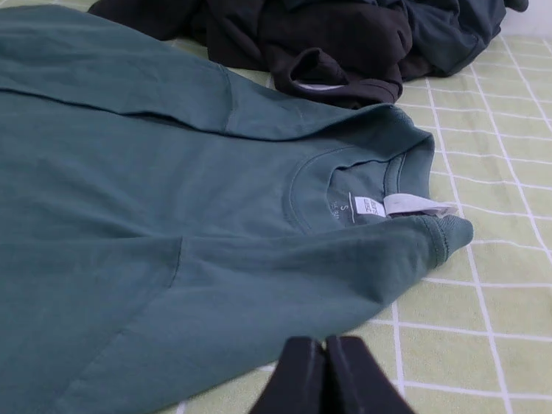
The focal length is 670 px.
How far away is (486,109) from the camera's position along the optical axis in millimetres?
557

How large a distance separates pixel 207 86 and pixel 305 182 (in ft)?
0.439

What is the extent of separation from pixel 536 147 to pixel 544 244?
0.129 metres

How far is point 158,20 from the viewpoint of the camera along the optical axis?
2.064ft

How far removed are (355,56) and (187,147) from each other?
180 mm

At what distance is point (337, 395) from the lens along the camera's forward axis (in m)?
0.095

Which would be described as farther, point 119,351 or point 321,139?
point 321,139

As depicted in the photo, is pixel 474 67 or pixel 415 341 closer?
pixel 415 341

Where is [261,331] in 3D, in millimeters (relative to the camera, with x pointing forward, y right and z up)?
(329, -7, -61)

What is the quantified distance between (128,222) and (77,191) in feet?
0.119

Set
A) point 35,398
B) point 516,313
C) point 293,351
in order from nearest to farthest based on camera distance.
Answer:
point 293,351, point 35,398, point 516,313

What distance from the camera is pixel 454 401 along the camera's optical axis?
29.8 centimetres

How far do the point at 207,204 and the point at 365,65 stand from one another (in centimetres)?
21.3

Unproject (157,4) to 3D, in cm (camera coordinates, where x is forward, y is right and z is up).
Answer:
(62.8, -11.0, 18.8)

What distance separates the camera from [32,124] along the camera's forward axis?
448 mm

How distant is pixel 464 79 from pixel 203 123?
26.5cm

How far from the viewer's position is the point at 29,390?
11.53 inches

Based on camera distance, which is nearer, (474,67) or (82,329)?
(82,329)

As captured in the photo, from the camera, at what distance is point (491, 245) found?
0.396 meters

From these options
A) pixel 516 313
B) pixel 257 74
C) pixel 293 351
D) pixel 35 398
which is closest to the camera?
pixel 293 351

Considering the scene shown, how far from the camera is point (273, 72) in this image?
558 mm

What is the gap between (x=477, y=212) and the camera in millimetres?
427

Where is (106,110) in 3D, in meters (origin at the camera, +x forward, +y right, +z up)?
(0.477, -0.119, 0.068)
